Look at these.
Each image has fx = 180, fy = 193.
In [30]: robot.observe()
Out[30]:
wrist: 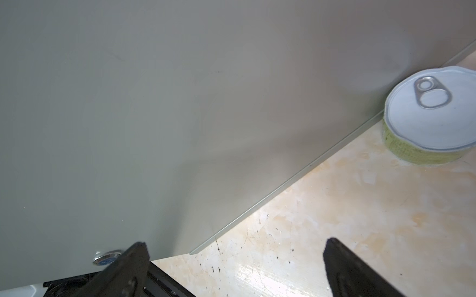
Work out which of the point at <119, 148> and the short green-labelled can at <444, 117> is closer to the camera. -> The point at <119, 148>.
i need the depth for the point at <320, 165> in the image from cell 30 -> 26.4 cm.
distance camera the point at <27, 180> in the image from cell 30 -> 9.4 cm.
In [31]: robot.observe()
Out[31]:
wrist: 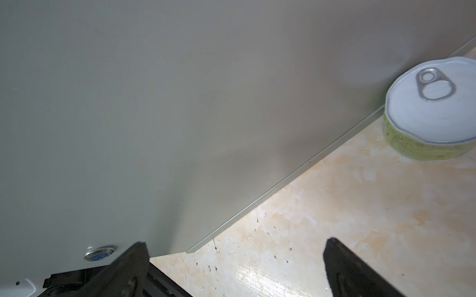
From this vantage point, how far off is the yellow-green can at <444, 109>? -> 15.4 cm.
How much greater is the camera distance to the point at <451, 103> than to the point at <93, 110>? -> 6.8 cm.
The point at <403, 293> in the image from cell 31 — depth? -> 18.3 cm.
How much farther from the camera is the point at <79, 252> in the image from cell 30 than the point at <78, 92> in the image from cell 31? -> 9.0 cm.
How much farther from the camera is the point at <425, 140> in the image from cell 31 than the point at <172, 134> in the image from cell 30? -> 4.4 cm.
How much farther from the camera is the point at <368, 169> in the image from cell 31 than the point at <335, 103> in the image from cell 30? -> 5.5 cm.
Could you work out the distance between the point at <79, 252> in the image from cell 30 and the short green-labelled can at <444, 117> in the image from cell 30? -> 34.4 cm.
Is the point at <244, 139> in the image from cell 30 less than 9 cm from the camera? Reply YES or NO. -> NO.
